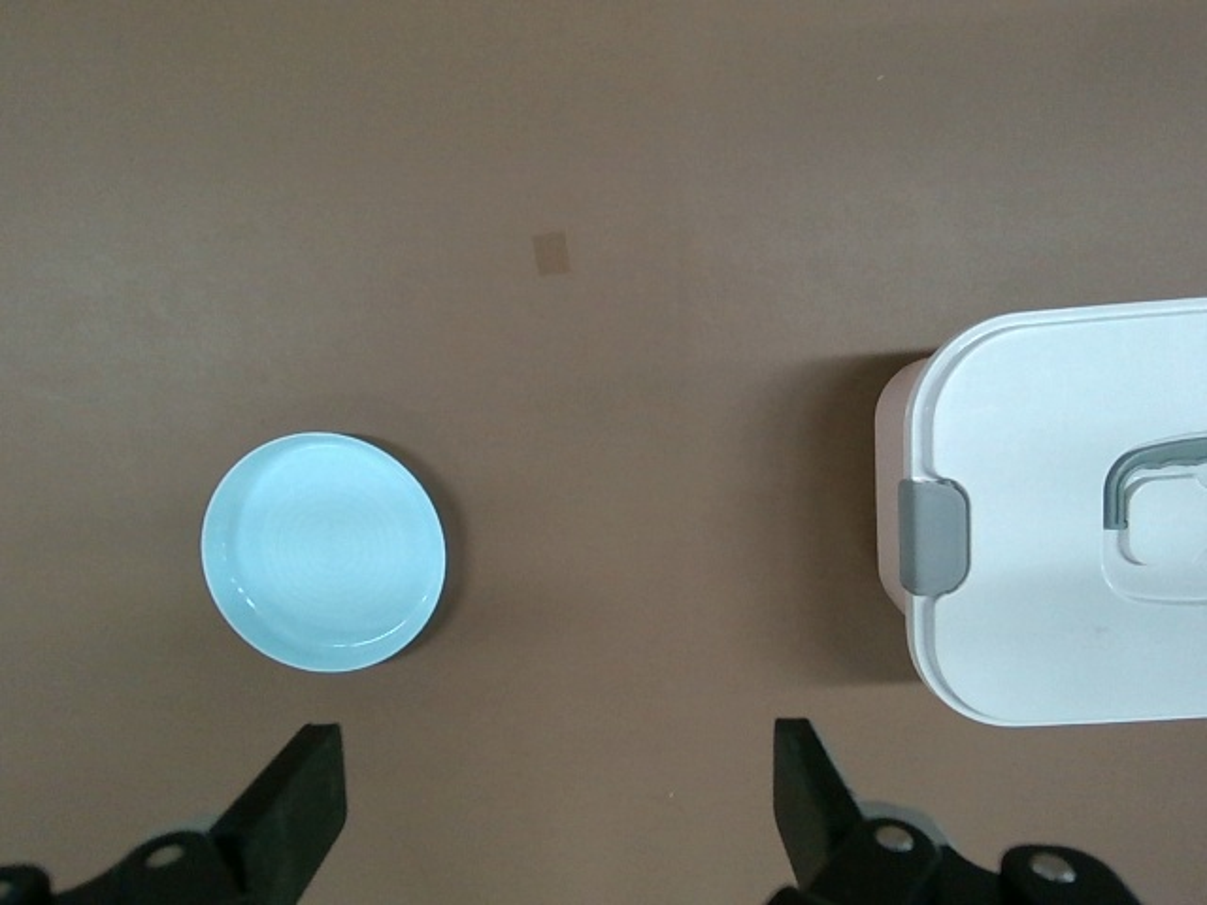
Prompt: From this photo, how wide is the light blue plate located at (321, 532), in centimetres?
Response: I'd put it at 18.7 cm.

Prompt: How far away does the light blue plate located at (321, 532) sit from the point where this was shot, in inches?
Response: Looks like 22.2 in.

